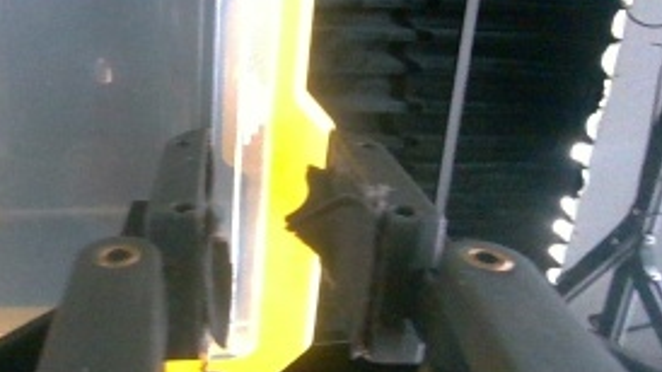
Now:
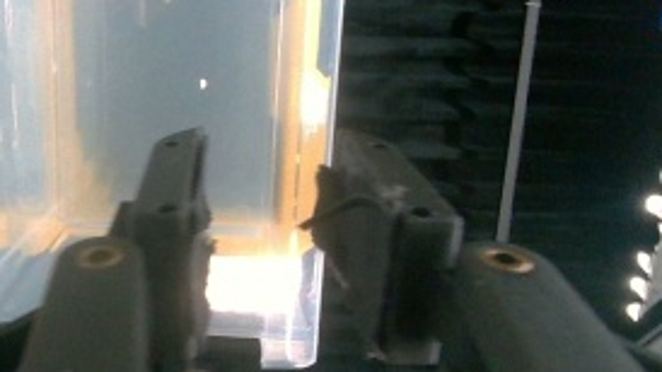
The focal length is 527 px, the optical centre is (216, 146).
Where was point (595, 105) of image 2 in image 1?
[534, 57]
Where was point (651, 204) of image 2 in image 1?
[576, 151]
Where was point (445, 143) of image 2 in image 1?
[390, 97]
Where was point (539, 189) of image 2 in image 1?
[479, 141]
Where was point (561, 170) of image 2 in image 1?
[500, 121]
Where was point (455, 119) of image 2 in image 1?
[401, 72]
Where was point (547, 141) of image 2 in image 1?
[487, 93]
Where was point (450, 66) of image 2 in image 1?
[397, 18]
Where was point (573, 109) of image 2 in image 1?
[513, 62]
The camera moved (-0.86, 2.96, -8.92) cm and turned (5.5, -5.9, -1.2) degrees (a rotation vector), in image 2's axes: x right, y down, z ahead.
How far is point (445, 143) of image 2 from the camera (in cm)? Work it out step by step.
Same point in image 1: (390, 97)
Lens distortion: small
Without the rotation = (390, 97) rotated by (-5.5, 5.9, 1.2) degrees = (452, 151)
Parallax in y = 151 - 143 = 8 px, too small to triangulate
Depth by eye ~ 221.9 cm
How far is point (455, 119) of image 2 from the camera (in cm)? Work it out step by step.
Same point in image 1: (401, 72)
Lens distortion: small
Without the rotation = (401, 72) rotated by (-5.5, 5.9, 1.2) degrees = (464, 126)
Parallax in x = 464 - 455 = 9 px, too small to triangulate
Depth by eye ~ 219.6 cm
